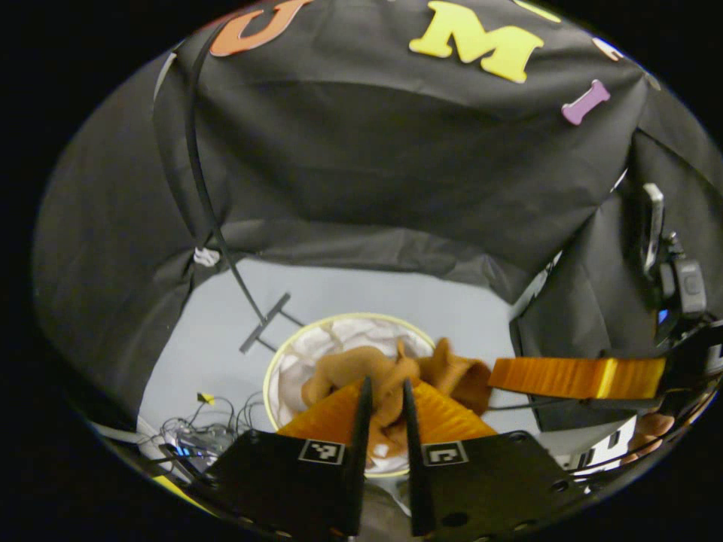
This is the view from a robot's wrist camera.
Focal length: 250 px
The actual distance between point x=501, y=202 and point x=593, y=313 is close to 53.7 cm.
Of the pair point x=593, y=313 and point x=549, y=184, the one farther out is point x=549, y=184.
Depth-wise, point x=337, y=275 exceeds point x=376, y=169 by 44.1 cm.
